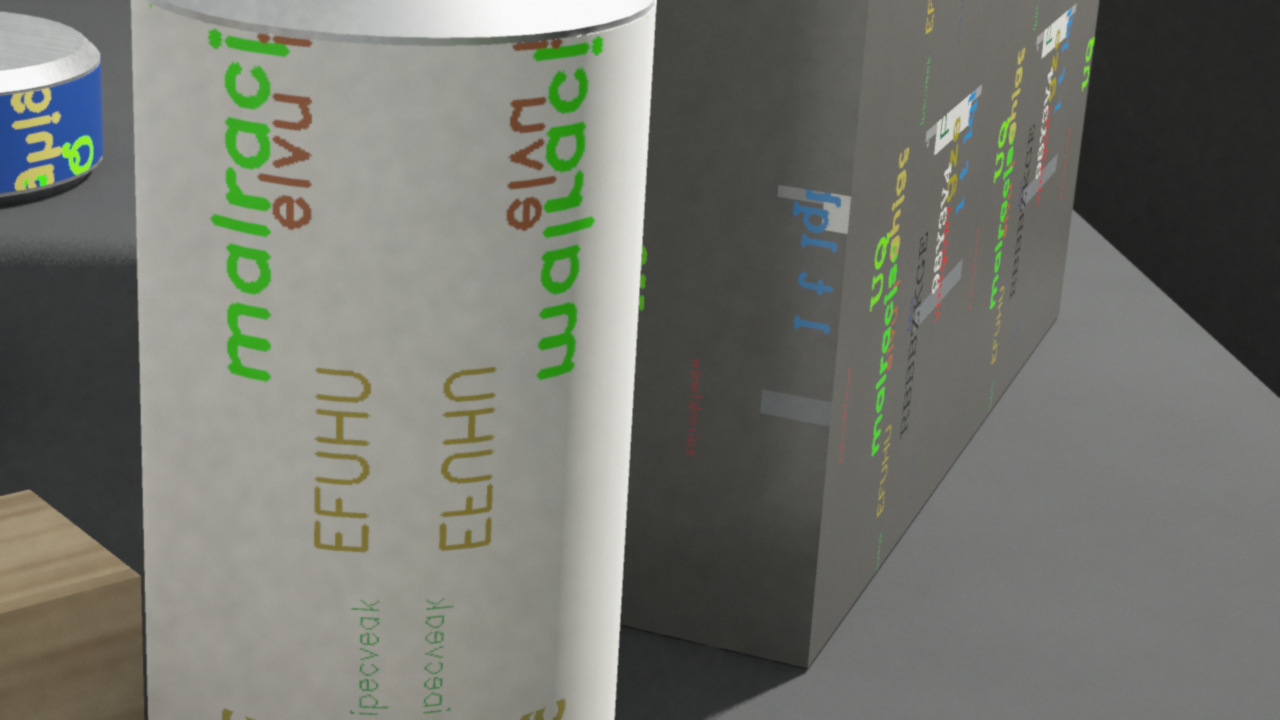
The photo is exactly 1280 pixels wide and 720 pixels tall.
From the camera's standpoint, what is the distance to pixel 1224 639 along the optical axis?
0.389 meters

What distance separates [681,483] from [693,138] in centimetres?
5.7

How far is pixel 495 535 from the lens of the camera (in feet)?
0.934

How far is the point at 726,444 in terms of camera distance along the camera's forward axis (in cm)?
36.2

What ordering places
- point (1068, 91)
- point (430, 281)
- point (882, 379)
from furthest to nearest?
point (1068, 91) > point (882, 379) > point (430, 281)

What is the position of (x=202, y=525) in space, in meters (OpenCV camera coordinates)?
(-0.055, 0.021, 0.288)

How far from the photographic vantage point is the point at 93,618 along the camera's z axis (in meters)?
0.328

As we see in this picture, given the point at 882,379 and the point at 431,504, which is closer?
the point at 431,504

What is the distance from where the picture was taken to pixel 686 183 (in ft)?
1.150

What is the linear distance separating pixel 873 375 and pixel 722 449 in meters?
0.031

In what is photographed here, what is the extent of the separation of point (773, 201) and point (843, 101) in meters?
0.020

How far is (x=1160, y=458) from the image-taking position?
463mm

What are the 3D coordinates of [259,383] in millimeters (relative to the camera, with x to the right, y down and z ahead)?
(-46, 3, 276)

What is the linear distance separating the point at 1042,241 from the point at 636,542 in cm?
16.7

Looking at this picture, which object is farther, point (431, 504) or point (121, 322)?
point (121, 322)

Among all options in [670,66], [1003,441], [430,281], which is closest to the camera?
[430,281]

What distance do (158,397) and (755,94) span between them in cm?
10.4

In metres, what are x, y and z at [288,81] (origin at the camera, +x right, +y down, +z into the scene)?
(-0.040, -0.032, 0.261)

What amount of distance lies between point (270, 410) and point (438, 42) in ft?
0.166

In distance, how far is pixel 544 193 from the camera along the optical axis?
0.892 feet

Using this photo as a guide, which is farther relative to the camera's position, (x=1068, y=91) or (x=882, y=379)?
(x=1068, y=91)

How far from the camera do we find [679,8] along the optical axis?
34.2cm

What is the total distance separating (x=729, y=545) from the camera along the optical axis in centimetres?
36.8
